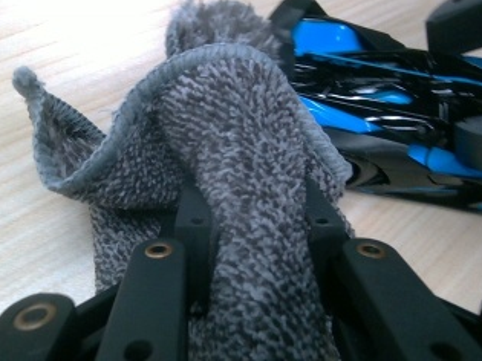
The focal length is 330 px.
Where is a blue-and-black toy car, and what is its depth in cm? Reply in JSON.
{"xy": [427, 113], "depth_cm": 11.5}
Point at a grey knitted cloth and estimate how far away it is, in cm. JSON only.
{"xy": [213, 121], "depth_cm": 7.3}
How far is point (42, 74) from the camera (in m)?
0.136
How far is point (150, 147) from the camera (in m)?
0.079
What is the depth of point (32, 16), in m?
0.148
